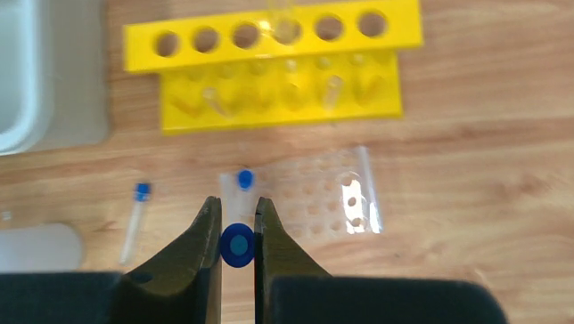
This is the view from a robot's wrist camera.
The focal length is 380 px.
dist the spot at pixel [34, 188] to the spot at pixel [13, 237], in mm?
100
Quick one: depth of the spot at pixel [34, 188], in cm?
38.3
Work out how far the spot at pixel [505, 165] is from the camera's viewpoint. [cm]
36.4
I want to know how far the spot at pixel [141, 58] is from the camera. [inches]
11.5
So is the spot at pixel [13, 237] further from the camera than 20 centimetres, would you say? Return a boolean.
true
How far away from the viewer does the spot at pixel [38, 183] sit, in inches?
15.1
